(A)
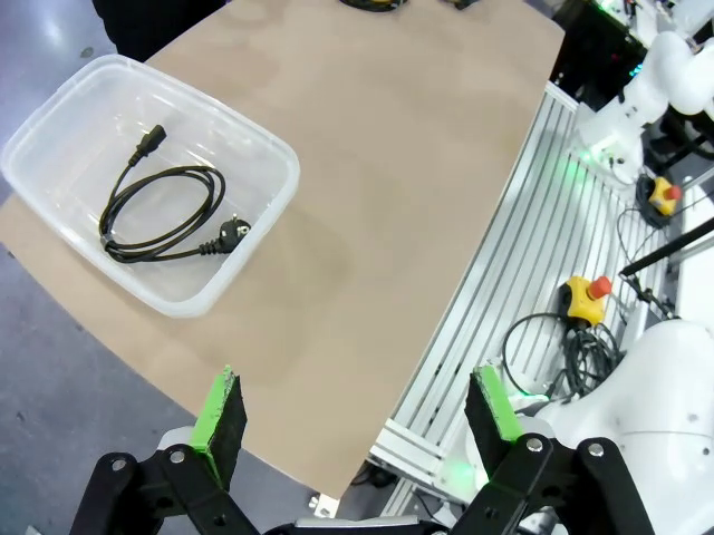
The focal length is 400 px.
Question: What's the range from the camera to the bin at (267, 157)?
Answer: 417 millimeters

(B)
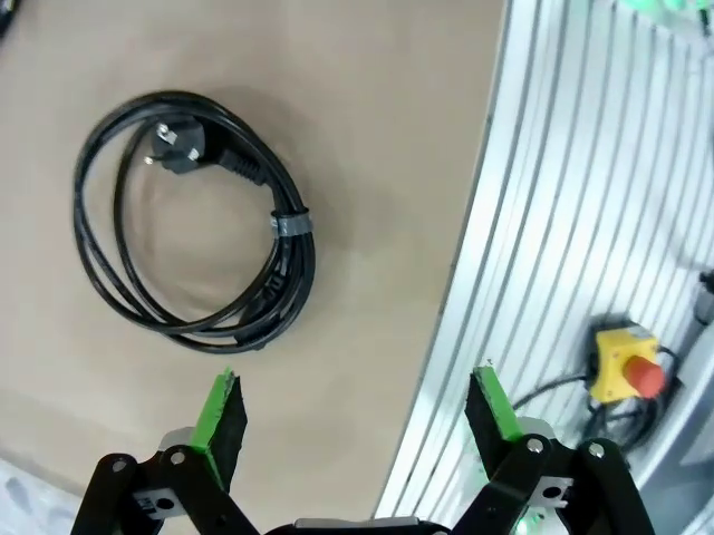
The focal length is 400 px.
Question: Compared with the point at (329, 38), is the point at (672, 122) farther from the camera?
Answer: yes

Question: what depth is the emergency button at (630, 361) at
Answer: 370 millimeters

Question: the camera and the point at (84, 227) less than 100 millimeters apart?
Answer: no

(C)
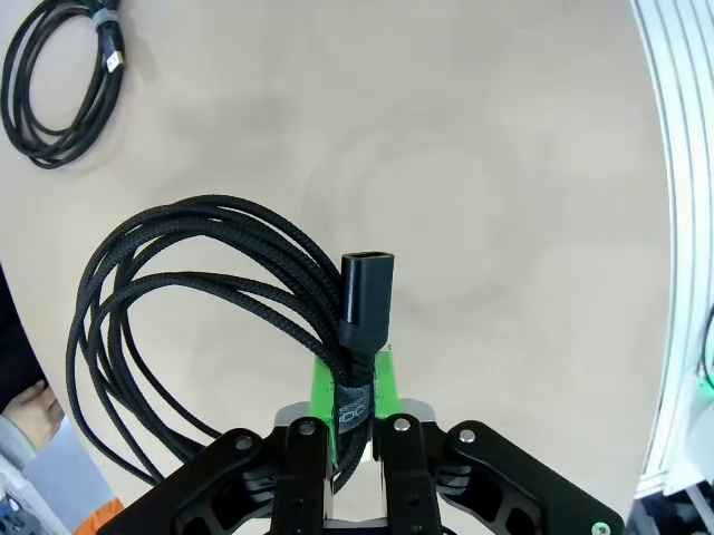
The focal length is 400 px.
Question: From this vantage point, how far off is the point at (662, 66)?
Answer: 294 millimeters

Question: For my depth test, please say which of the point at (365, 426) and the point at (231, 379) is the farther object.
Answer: the point at (231, 379)

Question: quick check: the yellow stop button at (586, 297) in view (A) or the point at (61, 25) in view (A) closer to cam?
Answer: the yellow stop button at (586, 297) in view (A)

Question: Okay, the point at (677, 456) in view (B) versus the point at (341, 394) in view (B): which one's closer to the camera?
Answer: the point at (341, 394) in view (B)

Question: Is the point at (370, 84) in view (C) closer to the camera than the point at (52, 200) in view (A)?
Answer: yes

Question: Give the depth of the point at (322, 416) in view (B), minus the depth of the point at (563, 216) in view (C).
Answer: 65 millimeters

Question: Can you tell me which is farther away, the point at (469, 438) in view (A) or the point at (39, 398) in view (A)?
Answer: the point at (39, 398) in view (A)

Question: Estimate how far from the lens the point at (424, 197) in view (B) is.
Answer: 235 millimeters

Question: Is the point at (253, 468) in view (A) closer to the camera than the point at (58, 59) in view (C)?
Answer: no

